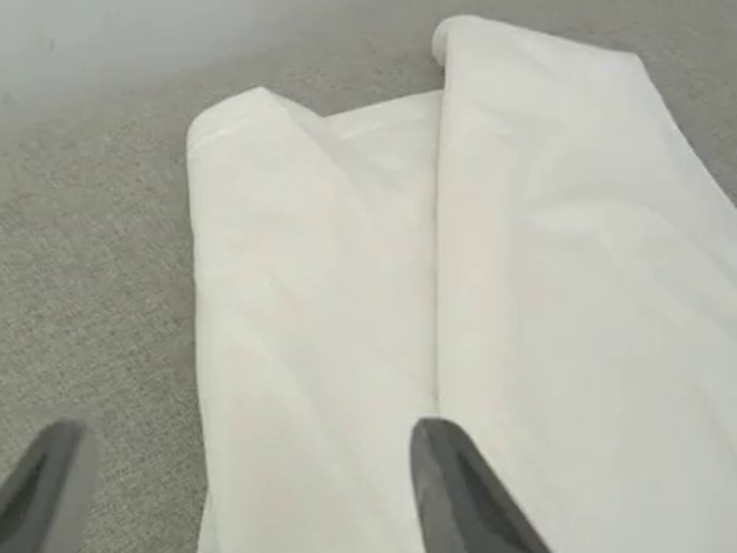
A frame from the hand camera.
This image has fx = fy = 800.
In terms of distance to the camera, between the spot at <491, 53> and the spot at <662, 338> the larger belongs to the spot at <491, 53>.
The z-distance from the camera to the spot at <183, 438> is 8.8 inches.
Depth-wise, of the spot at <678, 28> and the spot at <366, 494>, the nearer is the spot at <366, 494>.
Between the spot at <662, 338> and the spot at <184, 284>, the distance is 6.5 inches.
